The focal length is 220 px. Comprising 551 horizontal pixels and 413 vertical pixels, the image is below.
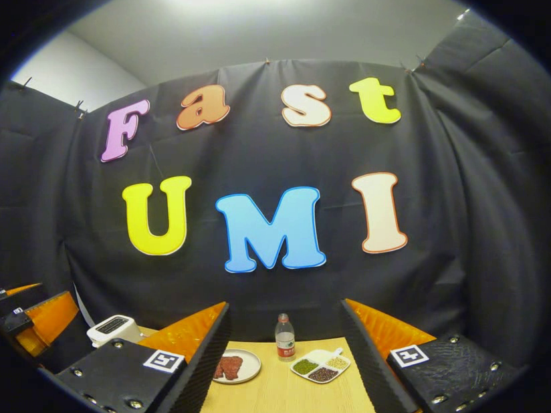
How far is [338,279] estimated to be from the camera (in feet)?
2.20

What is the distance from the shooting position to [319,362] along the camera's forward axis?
497 millimetres

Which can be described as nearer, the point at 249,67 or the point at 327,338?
the point at 327,338

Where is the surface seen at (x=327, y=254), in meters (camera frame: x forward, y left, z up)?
(0.681, -0.174, -0.181)

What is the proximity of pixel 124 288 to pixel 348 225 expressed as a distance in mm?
938

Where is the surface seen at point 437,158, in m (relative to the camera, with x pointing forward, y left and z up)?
(0.659, -0.643, 0.228)

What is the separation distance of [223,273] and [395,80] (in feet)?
3.96

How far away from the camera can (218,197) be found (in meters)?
0.72

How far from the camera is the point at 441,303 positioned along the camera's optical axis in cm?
57.5

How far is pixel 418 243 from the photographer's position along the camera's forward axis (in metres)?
0.64

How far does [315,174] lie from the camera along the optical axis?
704 mm

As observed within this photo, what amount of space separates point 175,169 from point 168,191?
0.10 metres

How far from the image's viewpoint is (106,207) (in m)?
0.71

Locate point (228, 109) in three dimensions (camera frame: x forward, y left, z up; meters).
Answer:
(0.742, 0.183, 0.430)

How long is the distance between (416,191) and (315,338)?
28.80 inches

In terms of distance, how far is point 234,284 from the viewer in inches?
27.37

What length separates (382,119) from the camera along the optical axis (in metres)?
0.72

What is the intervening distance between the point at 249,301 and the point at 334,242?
379 millimetres

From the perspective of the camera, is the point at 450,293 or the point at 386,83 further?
the point at 386,83

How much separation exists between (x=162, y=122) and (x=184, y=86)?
0.22 metres

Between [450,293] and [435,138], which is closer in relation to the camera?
[450,293]
